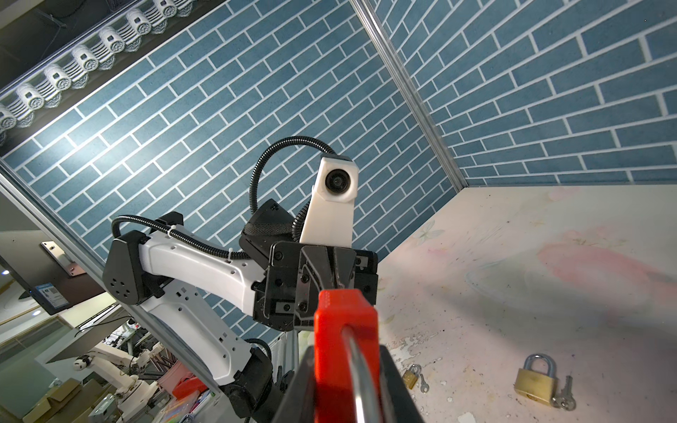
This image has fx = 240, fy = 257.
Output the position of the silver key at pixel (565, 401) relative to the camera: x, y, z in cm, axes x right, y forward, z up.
[23.6, 25.3, -18.0]

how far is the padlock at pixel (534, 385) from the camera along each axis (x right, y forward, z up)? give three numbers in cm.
[21.8, 27.2, -17.6]

